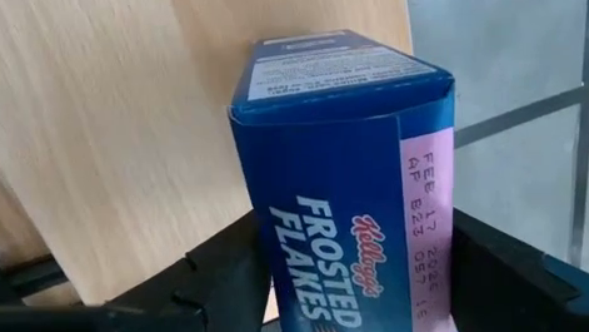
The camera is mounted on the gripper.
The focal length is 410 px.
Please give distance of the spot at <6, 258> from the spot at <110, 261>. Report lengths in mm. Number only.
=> 198
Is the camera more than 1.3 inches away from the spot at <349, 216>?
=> Yes
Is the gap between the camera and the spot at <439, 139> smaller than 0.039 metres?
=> No
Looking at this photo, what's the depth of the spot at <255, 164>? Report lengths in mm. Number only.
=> 76
